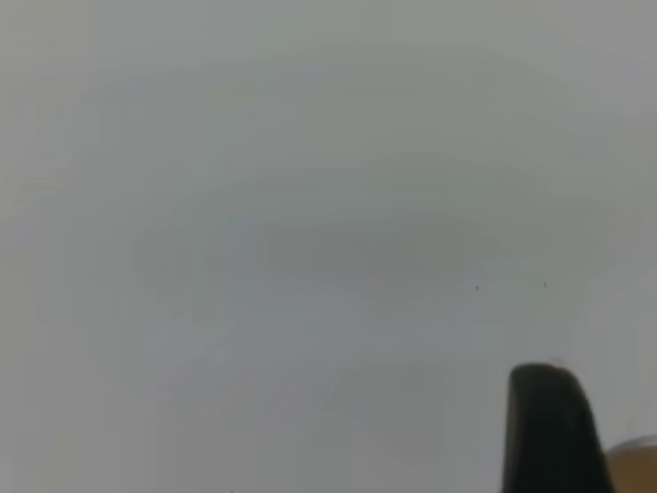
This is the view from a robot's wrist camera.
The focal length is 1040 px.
Distance from point (517, 133) to point (604, 14) in centimetres? Number only.
8.7
What's the z-distance of point (500, 302) from the camera in centimetres? Number only.
47.8
Give the depth of point (618, 133) relative to the camera. Use centimetres. Number only.
50.9
Check whether the distance from the camera to point (604, 14) is below 100 cm.
Yes
